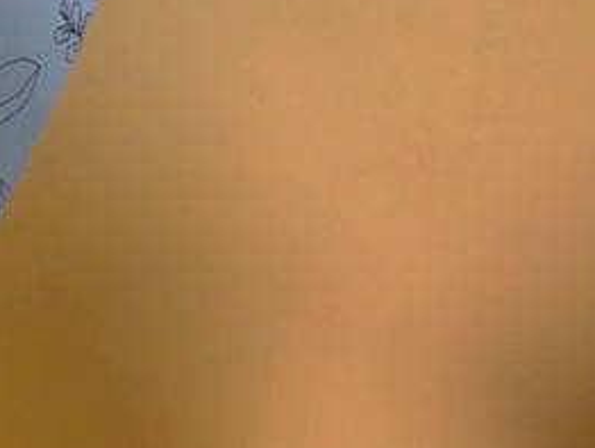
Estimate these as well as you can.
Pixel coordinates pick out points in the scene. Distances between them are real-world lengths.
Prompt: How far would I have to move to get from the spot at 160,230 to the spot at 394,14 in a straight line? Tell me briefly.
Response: About 45 millimeters apart.

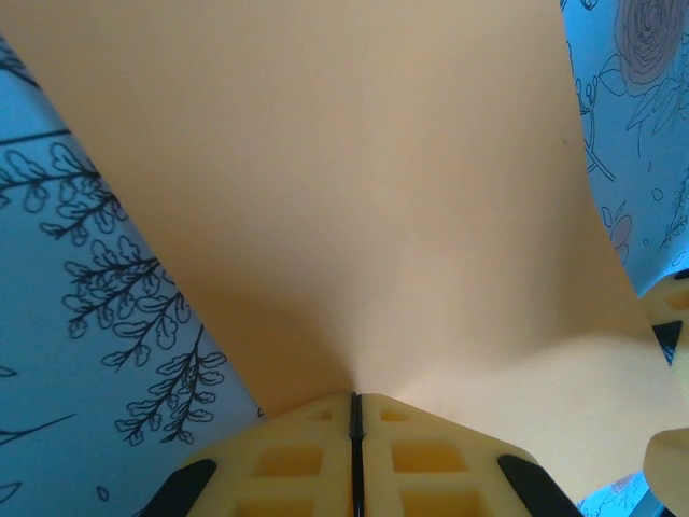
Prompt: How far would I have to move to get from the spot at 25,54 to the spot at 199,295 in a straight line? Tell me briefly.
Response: About 39 millimeters apart.

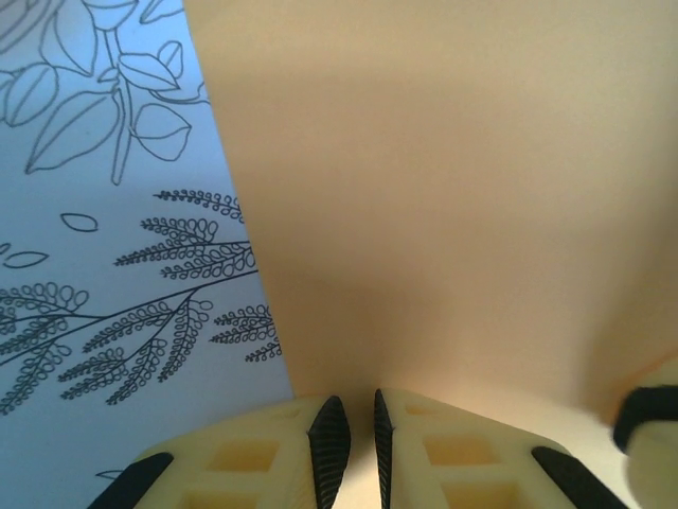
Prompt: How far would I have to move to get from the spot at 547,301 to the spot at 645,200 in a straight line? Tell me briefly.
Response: About 35 millimeters apart.

